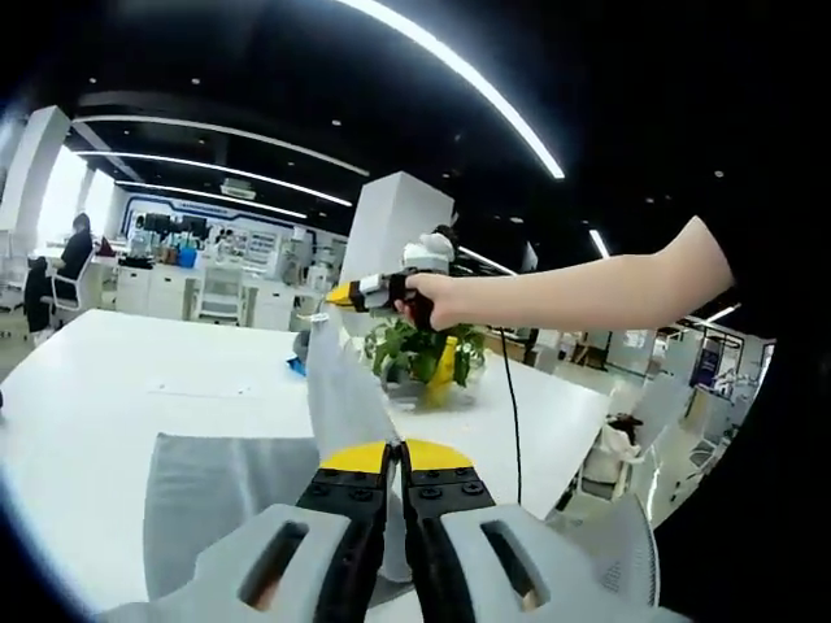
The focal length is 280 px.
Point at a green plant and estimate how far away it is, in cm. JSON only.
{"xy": [413, 351], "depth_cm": 80.1}
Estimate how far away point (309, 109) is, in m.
2.30
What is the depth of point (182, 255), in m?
2.49
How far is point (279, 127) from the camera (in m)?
2.65
